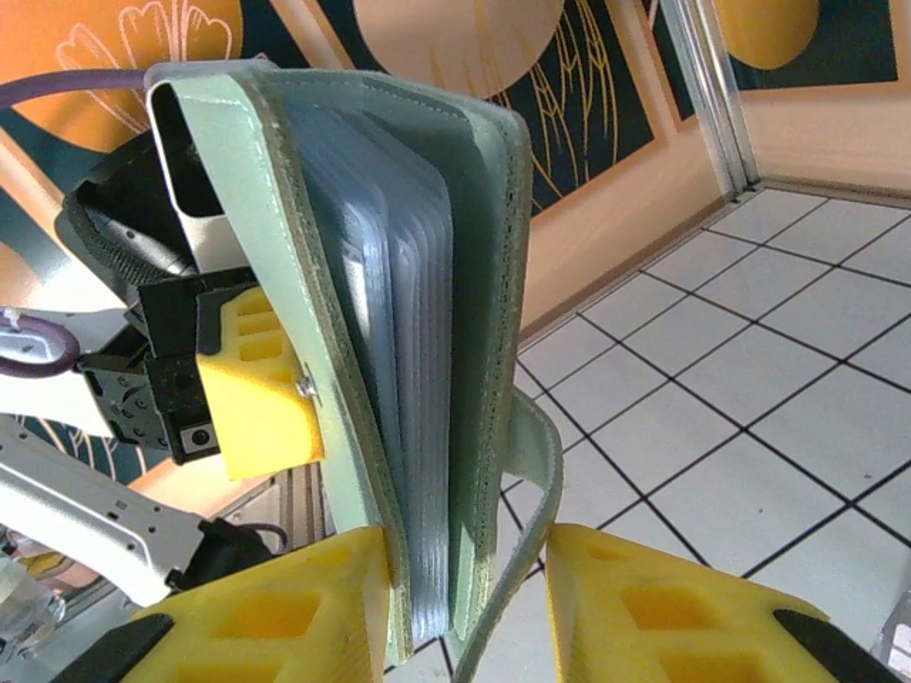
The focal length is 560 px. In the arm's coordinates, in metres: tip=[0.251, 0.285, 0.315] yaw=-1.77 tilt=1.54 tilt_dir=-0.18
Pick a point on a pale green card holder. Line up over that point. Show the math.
Pale green card holder: at (476, 141)
Where the gripper would land: (467, 554)
Error right in the image ≈ 0.030 m
Error up in the image ≈ 0.004 m
Image right, in the arm's axes = (cos(yaw), sin(yaw)) = (cos(-1.77), sin(-1.77)) = (-0.198, -0.980)
Image up, in the arm's axes = (-sin(yaw), cos(yaw)) = (0.980, -0.198)
Move = error right · image right + error up · image up = 0.030 · (-0.198, -0.980) + 0.004 · (0.980, -0.198) = (-0.002, -0.030) m
Goal = tip + move = (0.251, 0.285) + (-0.002, -0.030) = (0.249, 0.255) m
Length of the move = √((-0.002)² + (-0.030)²) = 0.030 m
Lined up before moving (within 0.02 m)? 0.030 ≥ 0.02, so no
